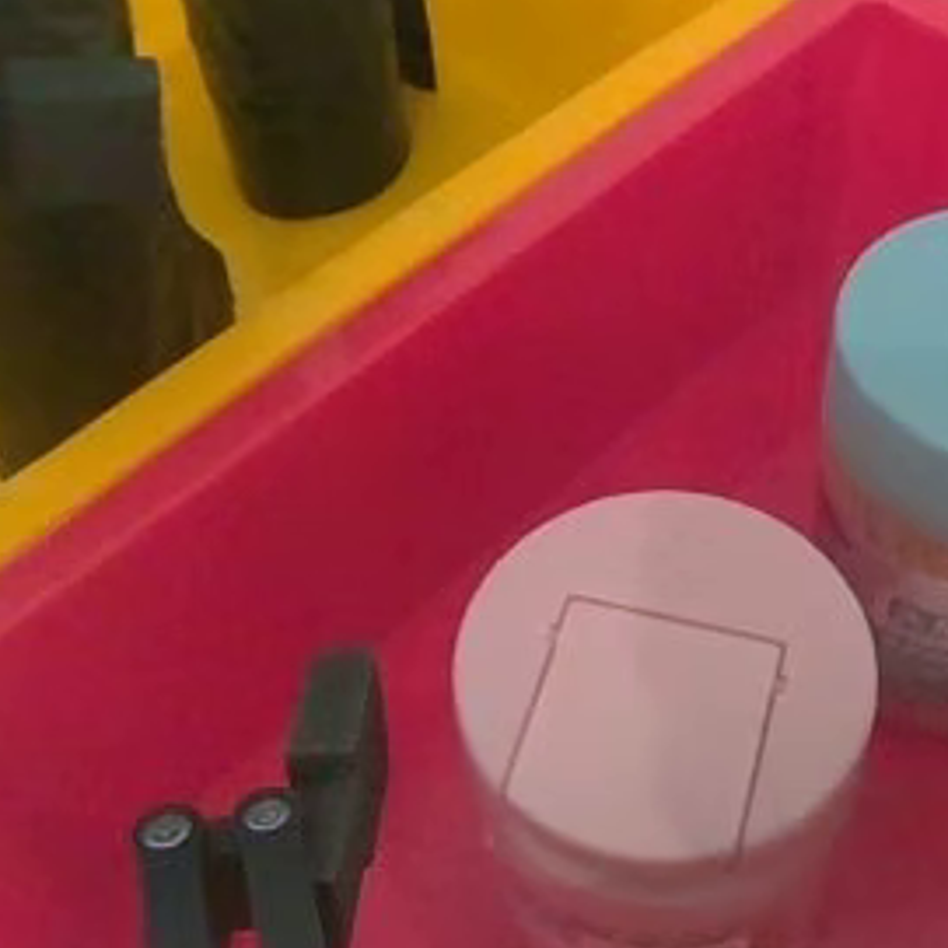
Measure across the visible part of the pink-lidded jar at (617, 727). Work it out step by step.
Real size ≈ 4.6 cm
Opposite edges: (460, 727), (872, 727)
Apparent size = 872 - 460 = 412 px
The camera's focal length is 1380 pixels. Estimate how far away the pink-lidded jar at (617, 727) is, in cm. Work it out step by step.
Depth = focal length · real size / apparent size = 1380 · 4.6 / 412 = 15.4 cm
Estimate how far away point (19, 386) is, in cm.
23.5
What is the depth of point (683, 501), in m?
0.17
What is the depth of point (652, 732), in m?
0.15
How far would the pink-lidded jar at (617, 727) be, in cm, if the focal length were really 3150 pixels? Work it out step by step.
Depth = focal length · real size / apparent size = 3150 · 4.6 / 412 = 35.2 cm
